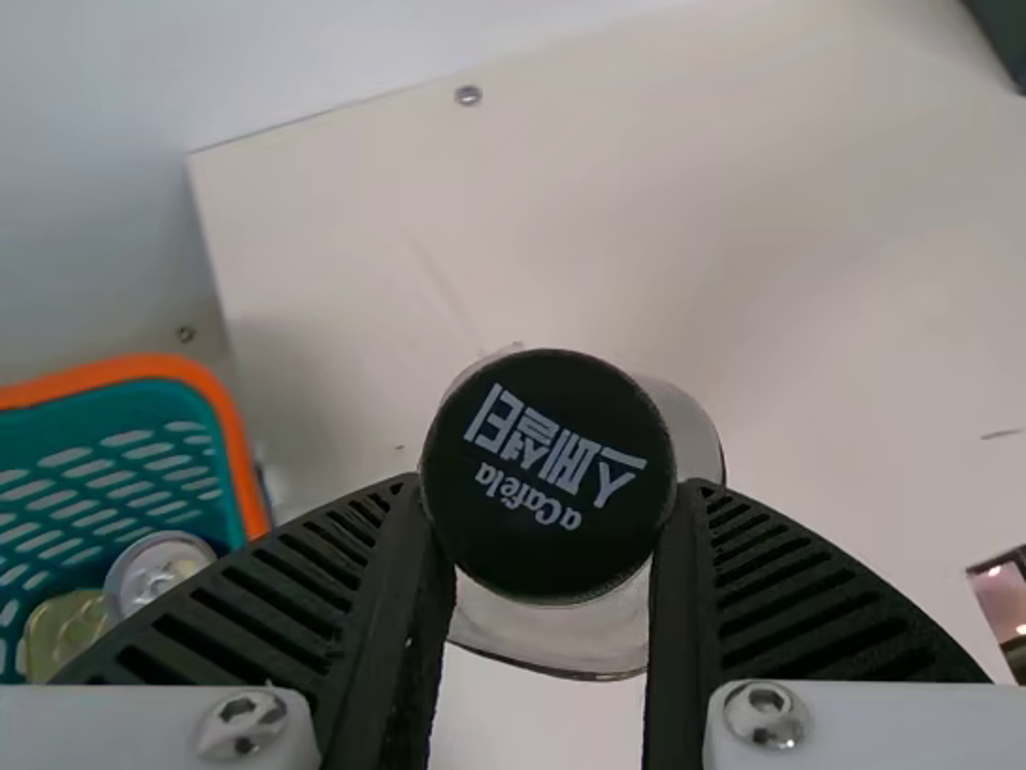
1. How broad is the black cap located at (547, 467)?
3.7 cm
